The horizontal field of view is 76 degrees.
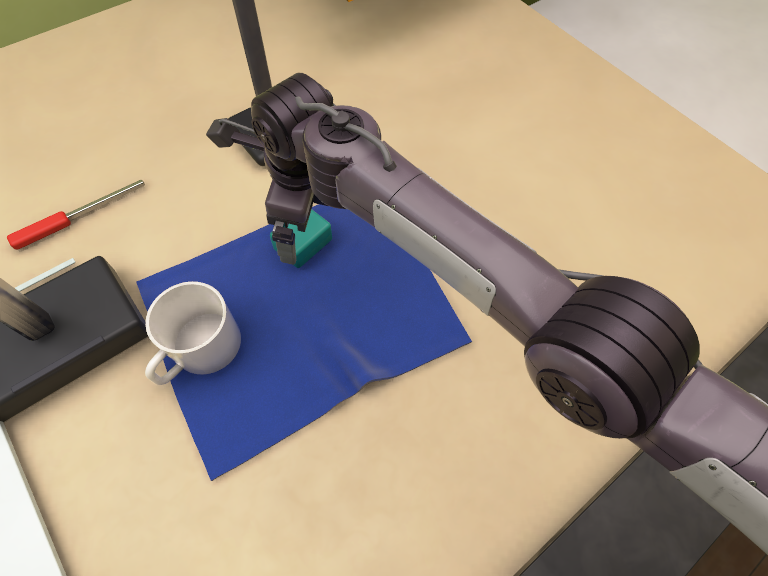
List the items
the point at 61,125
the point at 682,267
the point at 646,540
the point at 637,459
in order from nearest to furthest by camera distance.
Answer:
1. the point at 646,540
2. the point at 637,459
3. the point at 682,267
4. the point at 61,125

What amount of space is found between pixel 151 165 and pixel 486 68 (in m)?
0.684

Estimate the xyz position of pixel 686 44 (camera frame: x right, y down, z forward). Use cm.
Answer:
(76.0, -61.1, 122.8)

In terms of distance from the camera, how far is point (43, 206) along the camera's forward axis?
2.682ft

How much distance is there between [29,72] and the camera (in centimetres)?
96.8

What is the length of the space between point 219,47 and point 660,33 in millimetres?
1081

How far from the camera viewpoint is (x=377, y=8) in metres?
1.097

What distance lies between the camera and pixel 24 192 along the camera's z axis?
32.67 inches

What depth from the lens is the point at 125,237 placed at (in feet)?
2.603

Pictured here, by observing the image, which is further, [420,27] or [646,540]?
[420,27]

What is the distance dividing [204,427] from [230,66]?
725 millimetres

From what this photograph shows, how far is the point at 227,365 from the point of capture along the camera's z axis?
0.694 metres

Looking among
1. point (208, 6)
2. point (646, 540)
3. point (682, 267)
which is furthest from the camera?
point (208, 6)

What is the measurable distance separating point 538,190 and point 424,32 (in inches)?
18.45

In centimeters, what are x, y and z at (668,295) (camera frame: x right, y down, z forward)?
(44.9, 1.2, 77.2)

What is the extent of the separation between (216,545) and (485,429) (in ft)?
1.208

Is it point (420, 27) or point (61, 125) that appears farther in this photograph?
point (420, 27)

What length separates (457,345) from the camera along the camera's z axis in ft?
2.346

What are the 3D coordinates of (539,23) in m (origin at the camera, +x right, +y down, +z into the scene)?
(0.346, -0.589, 1.089)

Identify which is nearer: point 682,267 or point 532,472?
point 532,472

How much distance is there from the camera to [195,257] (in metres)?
0.774

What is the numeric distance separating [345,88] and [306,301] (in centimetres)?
47.7

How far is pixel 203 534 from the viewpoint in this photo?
59.6 centimetres
